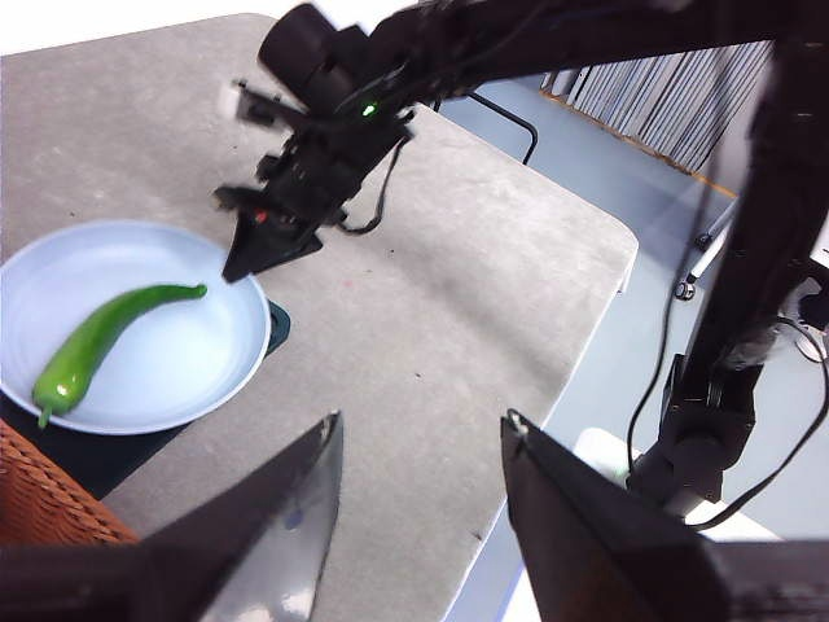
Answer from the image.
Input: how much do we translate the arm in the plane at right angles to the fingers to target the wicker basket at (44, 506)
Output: Move the gripper 8.8 inches to the left and 6.2 inches down.
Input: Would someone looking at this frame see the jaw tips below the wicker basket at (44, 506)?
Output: No.
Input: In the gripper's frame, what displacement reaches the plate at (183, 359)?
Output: In the end effector's own frame, reaching the plate at (183, 359) takes a move of 8.1 inches to the left, 5.6 inches down and 13.4 inches forward.
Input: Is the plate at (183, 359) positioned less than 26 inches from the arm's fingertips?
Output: Yes.
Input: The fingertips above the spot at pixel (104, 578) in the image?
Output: Yes.
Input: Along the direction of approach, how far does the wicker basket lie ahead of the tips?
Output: Approx. 6.8 inches.
